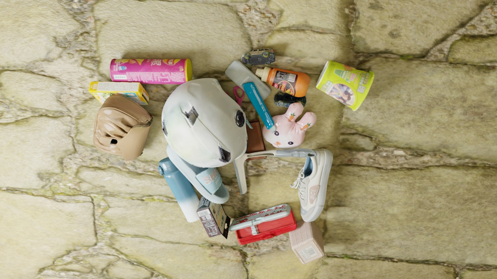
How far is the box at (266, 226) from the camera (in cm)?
111.7
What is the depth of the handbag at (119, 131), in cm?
100.5
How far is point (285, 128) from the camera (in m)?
0.981
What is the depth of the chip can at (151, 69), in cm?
97.2
